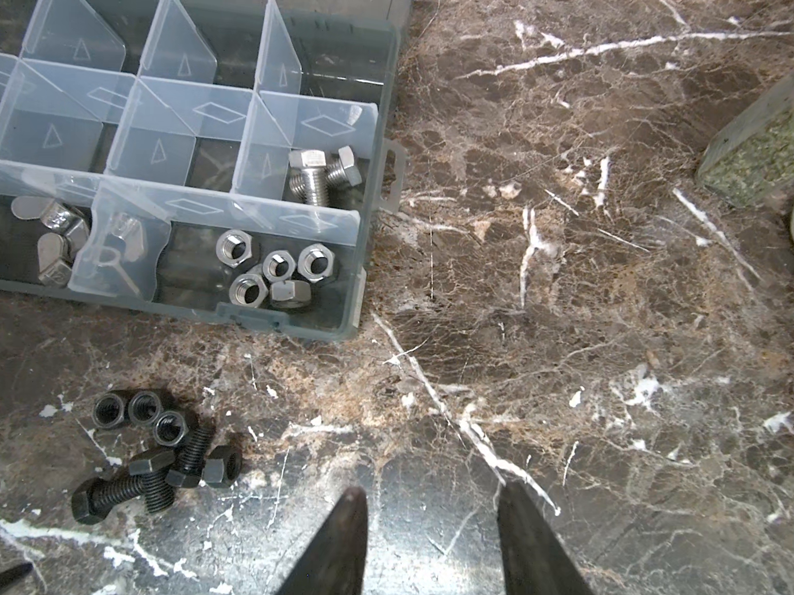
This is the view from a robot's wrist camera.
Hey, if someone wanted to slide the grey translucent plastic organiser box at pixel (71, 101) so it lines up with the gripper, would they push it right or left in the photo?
right

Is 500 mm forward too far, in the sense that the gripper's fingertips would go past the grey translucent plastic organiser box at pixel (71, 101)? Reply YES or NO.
YES

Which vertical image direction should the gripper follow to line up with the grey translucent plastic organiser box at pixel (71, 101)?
up

